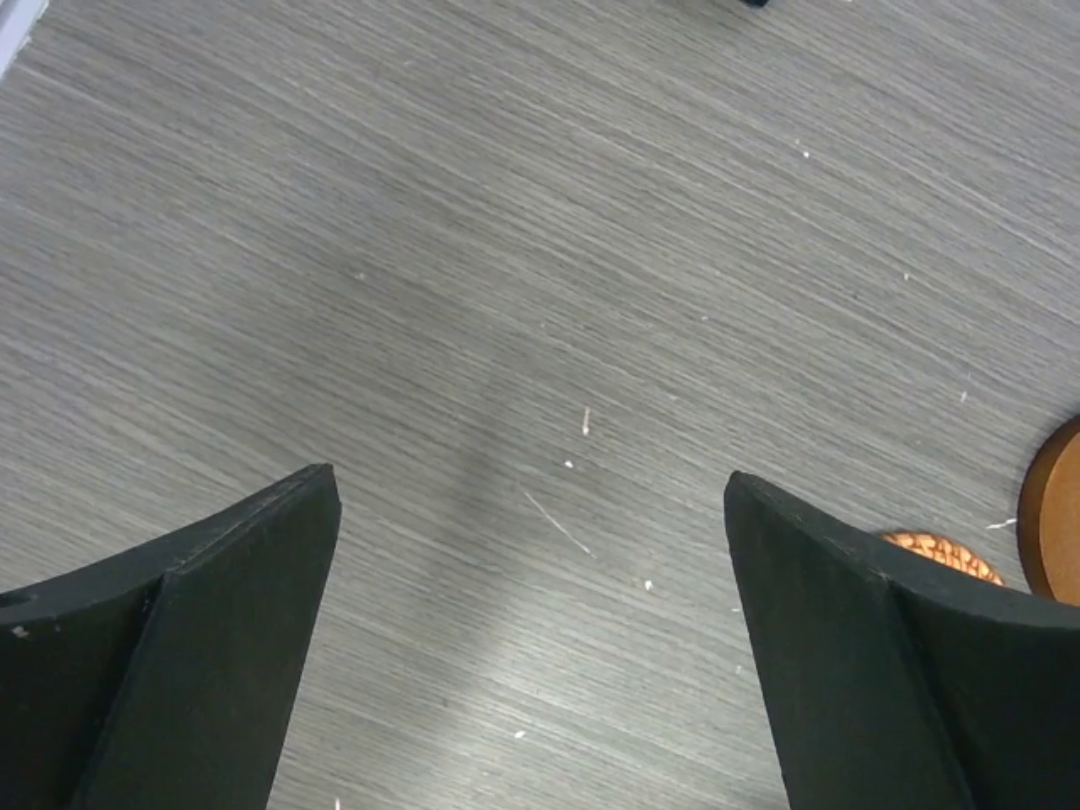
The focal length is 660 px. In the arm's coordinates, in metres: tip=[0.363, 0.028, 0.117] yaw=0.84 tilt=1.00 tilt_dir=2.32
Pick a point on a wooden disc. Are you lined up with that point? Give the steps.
Wooden disc: at (1048, 522)
Spot straight below the gripper: (495, 481)
Gap right in the image ≈ 0.222 m
Gap up in the image ≈ -0.014 m
Image right, in the arm's axes = (cos(yaw), sin(yaw)) = (cos(0.84), sin(0.84)) = (0.667, 0.745)
Image up, in the arm's axes = (-sin(yaw), cos(yaw)) = (-0.745, 0.667)
Move = gap right × image right + gap up × image up = 0.222 × (0.667, 0.745) + (-0.014) × (-0.745, 0.667) = (0.159, 0.156) m
Goal = tip + move = (0.363, 0.028) + (0.159, 0.156) = (0.522, 0.184) m
Distance to move = √(0.159² + 0.156²) = 0.223 m
Lined up (within 0.02 m)? 0.223 ≥ 0.02, so no
